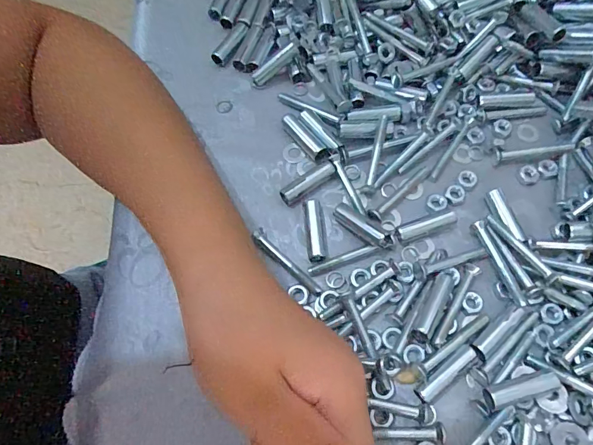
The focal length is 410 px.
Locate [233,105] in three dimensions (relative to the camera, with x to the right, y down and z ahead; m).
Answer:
(-0.046, -0.087, 0.307)

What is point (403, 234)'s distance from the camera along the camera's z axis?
9.92 inches

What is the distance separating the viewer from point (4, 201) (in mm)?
1141

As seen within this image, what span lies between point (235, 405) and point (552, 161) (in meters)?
0.256

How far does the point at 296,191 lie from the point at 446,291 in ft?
0.367

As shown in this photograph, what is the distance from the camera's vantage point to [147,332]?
24.3cm

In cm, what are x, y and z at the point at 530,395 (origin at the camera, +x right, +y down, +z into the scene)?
(12.4, 9.1, 20.6)

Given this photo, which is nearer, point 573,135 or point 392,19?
point 573,135

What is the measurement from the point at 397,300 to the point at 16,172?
123.7 centimetres

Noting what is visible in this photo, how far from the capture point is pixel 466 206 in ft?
0.873

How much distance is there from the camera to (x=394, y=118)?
287 millimetres

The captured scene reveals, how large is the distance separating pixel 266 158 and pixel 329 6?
134mm

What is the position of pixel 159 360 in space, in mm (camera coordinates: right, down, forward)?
(-77, 78, 236)

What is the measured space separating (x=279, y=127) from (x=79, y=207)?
1001 millimetres

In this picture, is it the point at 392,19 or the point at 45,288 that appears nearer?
the point at 392,19

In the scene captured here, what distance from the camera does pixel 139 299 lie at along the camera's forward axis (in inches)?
9.91

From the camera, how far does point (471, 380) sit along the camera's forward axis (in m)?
0.225

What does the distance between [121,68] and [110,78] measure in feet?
0.042

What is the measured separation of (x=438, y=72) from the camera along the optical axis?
11.68 inches

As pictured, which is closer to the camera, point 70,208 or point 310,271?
point 310,271

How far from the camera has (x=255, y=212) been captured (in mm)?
266

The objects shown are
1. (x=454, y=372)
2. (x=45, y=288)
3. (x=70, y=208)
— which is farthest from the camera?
(x=70, y=208)

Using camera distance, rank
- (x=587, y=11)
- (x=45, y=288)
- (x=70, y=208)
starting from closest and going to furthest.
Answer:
1. (x=587, y=11)
2. (x=45, y=288)
3. (x=70, y=208)
